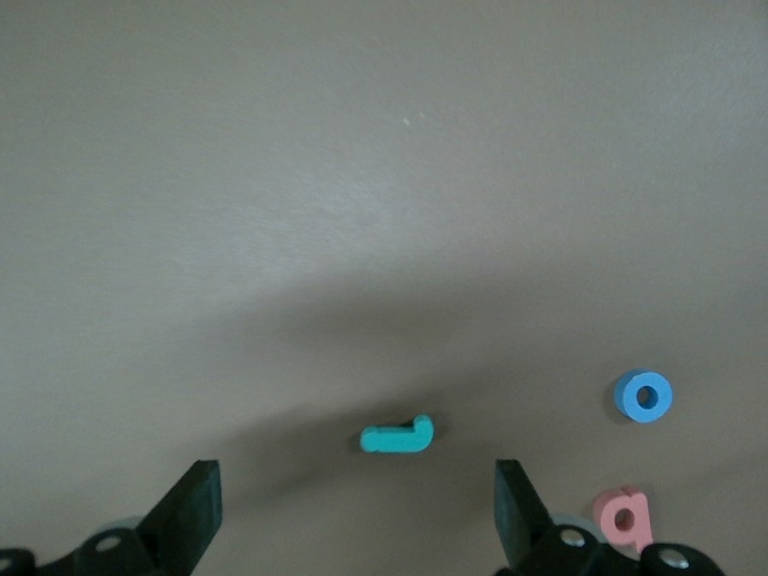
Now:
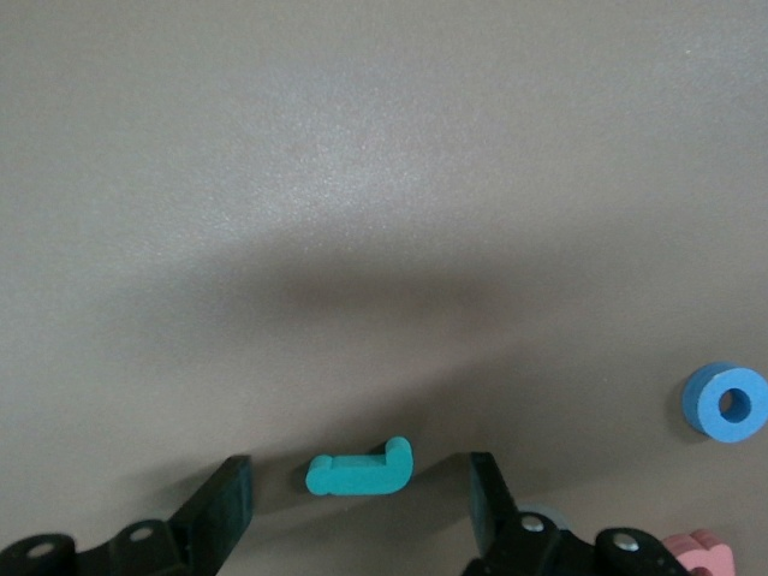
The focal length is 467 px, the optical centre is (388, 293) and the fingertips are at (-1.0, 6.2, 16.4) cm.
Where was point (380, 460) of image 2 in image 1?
[410, 429]
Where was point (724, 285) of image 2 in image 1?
[640, 316]
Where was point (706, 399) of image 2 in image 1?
[628, 393]
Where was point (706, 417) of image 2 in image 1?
[628, 406]
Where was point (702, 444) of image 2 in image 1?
[627, 424]
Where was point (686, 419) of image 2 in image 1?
[617, 407]
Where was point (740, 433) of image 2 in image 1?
[652, 416]
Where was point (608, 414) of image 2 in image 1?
[564, 403]
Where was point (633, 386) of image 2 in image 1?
[581, 384]
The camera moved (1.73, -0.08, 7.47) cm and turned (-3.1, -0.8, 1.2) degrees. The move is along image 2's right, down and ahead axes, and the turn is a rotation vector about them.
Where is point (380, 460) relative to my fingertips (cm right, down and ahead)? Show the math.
Same point in image 1: (410, 429)
Lens distortion: small
With the camera's turn undone = (410, 429) rotated by (3.1, 0.8, -1.2) degrees = (419, 402)
Disparity in y = 402 - 460 = -58 px
Pixels from centre = 402 - 293 = 109 px
Depth = (focal length * move down - pixels from centre * move ahead) / disparity = (467 * (-0.08) - 109 * 7.47) / (-58) = (-37.36 - 814.23) / (-58) = -851.59 / (-58) = 14.7 cm
Right of the camera = (x - centre x) * depth / focal length = (380 - 388) * 14.7 / 467 = -0.3 cm
Down from the camera = (y - centre y) * depth / focal length = (460 - 293) * 14.7 / 467 = 5.3 cm
Offset = (right, down, depth) - fingertips = (-0.3, 5.3, 14.7) - (-1.0, 6.2, 16.4) = (0.7, -0.9, -1.7) cm
Between the fingers? maybe
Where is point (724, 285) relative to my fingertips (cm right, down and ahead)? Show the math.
Same point in image 1: (640, 316)
Lens distortion: small
With the camera's turn undone = (640, 316) rotated by (3.1, 0.8, -1.2) degrees = (648, 285)
Disparity in x = 648 - 724 = -76 px
Pixels from centre = 648 - 388 = 260 px
Depth = (focal length * move right - pixels from centre * move ahead) / disparity = (467 * 1.73 - 260 * 7.47) / (-76) = (807.91 - 1942.2) / (-76) = -1134.29 / (-76) = 14.9 cm
Right of the camera = (x - centre x) * depth / focal length = (724 - 388) * 14.9 / 467 = 10.7 cm
Down from the camera = (y - centre y) * depth / focal length = (285 - 293) * 14.9 / 467 = -0.3 cm
Offset = (right, down, depth) - fingertips = (10.7, -0.3, 14.9) - (-1.0, 6.2, 16.4) = (11.7, -6.5, -1.5) cm
Between the fingers? no
